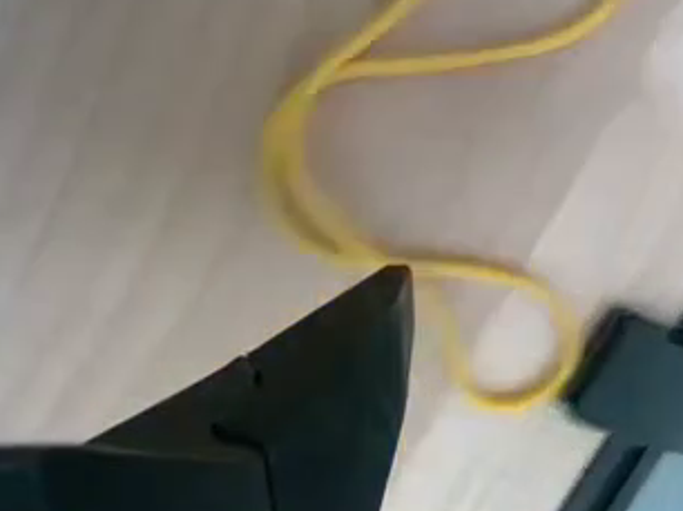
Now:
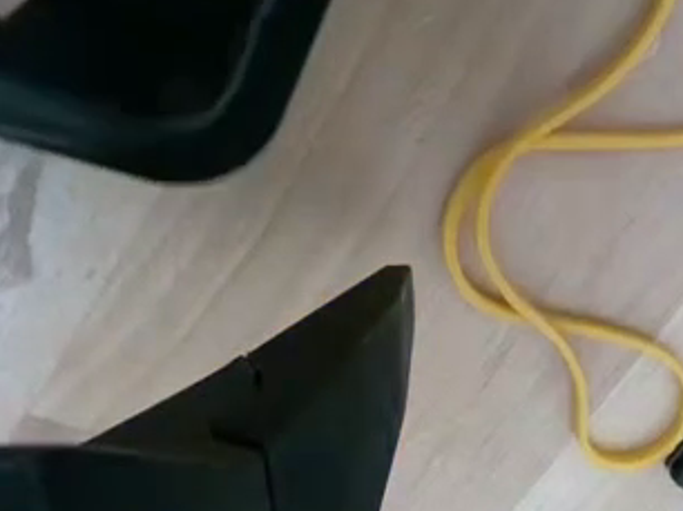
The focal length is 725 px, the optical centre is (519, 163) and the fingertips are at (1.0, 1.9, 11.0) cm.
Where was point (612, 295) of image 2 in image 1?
[468, 228]
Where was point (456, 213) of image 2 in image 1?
[269, 158]
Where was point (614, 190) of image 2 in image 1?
[445, 115]
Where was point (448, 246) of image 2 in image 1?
[269, 196]
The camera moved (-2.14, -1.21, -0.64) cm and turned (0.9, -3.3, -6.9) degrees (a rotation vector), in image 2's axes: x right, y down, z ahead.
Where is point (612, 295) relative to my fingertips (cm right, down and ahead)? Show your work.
In image 1: (468, 228)
Lens distortion: small
Without the rotation = (468, 228) rotated by (-0.9, 3.3, 6.9) degrees = (502, 235)
Disparity in x = 502 - 612 = -110 px
Pixels from centre = 502 - 519 = -17 px
Depth = (focal length · move right - pixels from centre · move ahead) / disparity = (725 · (-2.14) - (-17) · (-0.64)) / (-110) = (-1551.5 - 10.88) / (-110) = -1562.38 / (-110) = 14.2 cm
Right of the camera = (x - centre x) · depth / focal length = (612 - 519) · 14.2 / 725 = 1.8 cm
Down from the camera = (y - centre y) · depth / focal length = (295 - 163) · 14.2 / 725 = 2.6 cm
Offset = (right, down, depth) - fingertips = (1.8, 2.6, 14.2) - (1.0, 1.9, 11.0) = (0.8, 0.7, 3.2) cm
Would the fingertips close on that exact spot? no
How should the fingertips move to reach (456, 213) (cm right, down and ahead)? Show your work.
In image 1: (269, 158)
Lens distortion: small
Without the rotation = (269, 158) rotated by (-0.9, 3.3, 6.9) degrees = (317, 142)
Disparity in x = 317 - 456 = -139 px
Pixels from centre = 317 - 519 = -202 px
Depth = (focal length · move right - pixels from centre · move ahead) / disparity = (725 · (-2.14) - (-202) · (-0.64)) / (-139) = (-1551.5 - 129.28) / (-139) = -1680.78 / (-139) = 12.1 cm
Right of the camera = (x - centre x) · depth / focal length = (456 - 519) · 12.1 / 725 = -1.1 cm
Down from the camera = (y - centre y) · depth / focal length = (213 - 163) · 12.1 / 725 = 0.8 cm
Offset = (right, down, depth) - fingertips = (-1.1, 0.8, 12.1) - (1.0, 1.9, 11.0) = (-2.1, -1.1, 1.1) cm
Would the fingertips close on that exact spot? maybe
